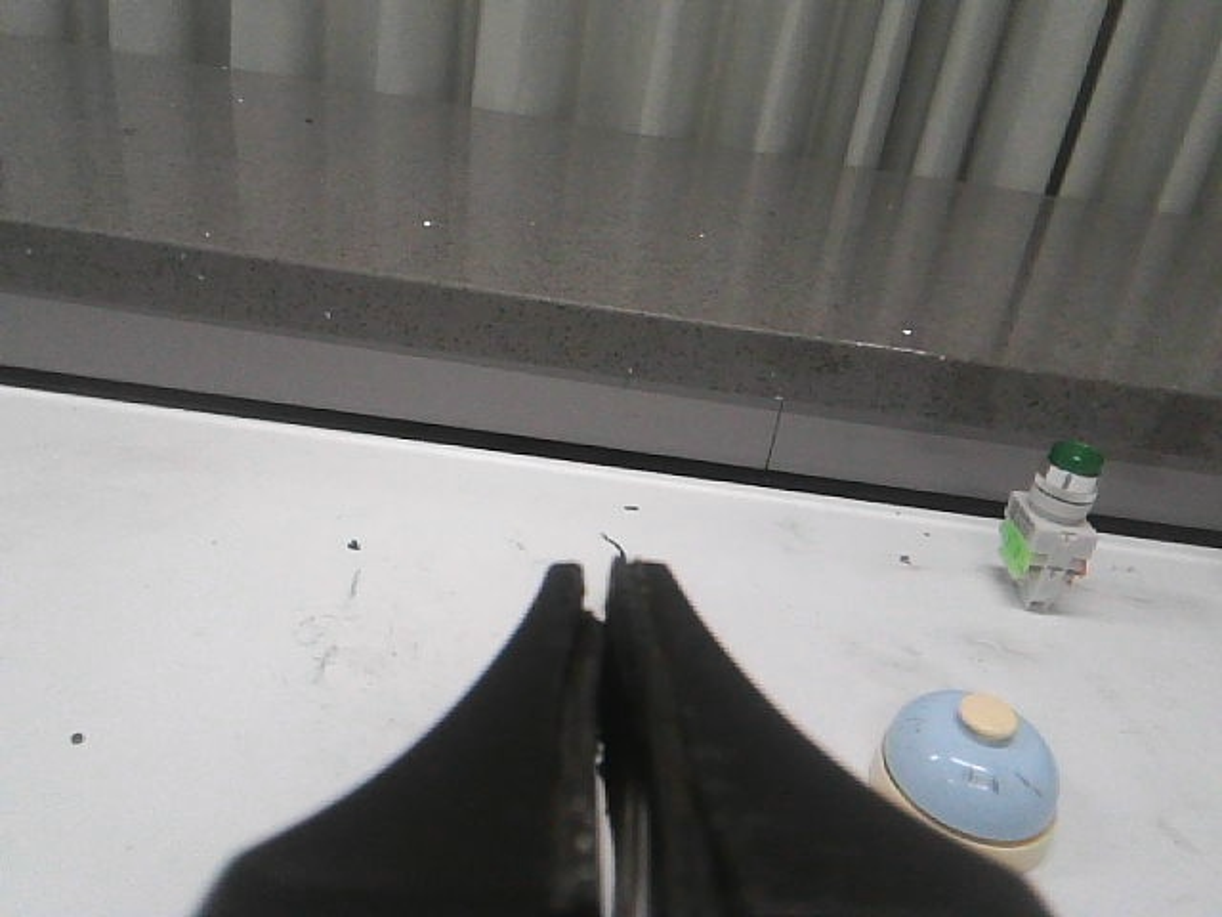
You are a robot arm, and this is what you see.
How long is the green-capped pushbutton in actual size? Give it in m.
About 0.083 metres.
Which is the far one, the green-capped pushbutton or the bell?
That's the green-capped pushbutton.
Calculate the distance from the green-capped pushbutton seen at x=1051, y=526 to the bell seen at x=969, y=774. Give it in m.
It comes to 0.173 metres.
